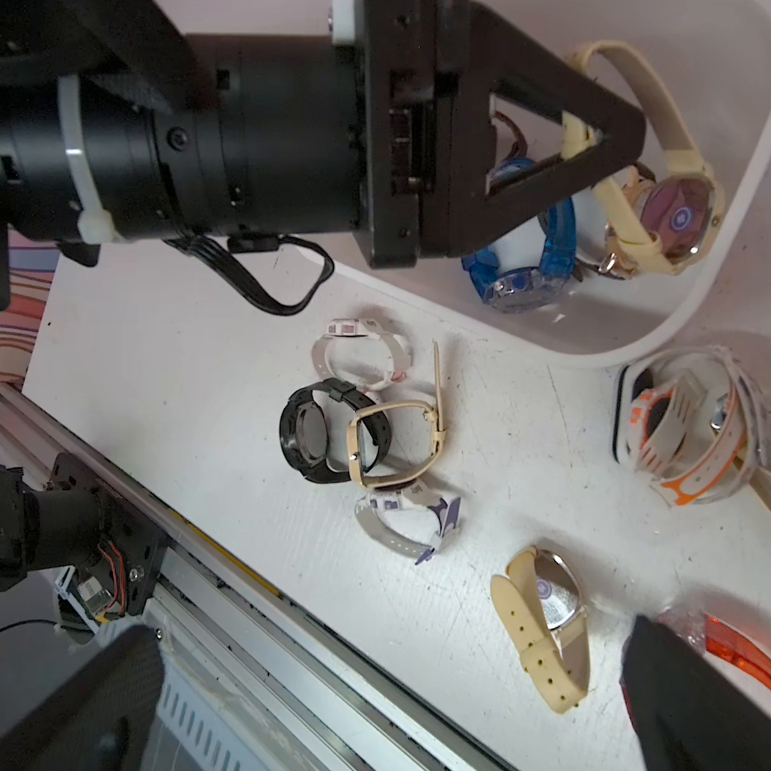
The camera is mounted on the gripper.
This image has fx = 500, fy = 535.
- Work out how far the gripper fingertips are from the watch at pixel (677,212).
a. 68 millimetres
b. 189 millimetres
c. 114 millimetres
d. 41 millimetres
- b
